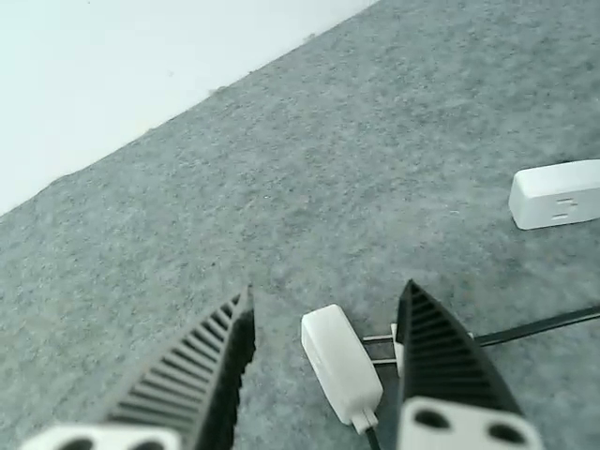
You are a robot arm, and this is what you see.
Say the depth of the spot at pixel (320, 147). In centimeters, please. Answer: 33.6 cm
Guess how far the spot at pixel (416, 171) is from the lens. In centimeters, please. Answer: 28.7 cm
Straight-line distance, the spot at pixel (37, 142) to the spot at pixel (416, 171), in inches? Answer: 13.9 in
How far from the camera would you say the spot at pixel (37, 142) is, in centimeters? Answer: 40.6 cm
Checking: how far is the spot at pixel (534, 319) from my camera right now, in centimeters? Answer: 20.3 cm
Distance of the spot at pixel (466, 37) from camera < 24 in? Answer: yes
